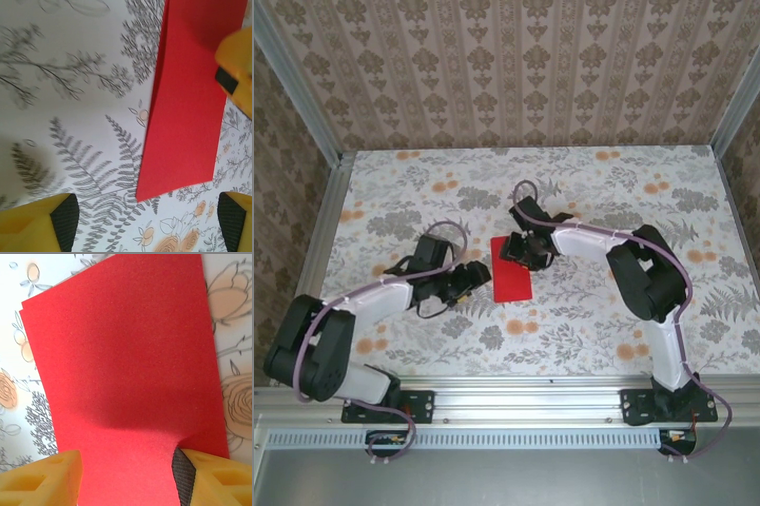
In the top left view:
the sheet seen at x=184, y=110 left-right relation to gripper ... Right
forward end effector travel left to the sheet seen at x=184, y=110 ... 8.0 cm
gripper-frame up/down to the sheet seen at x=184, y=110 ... Up 1.3 cm
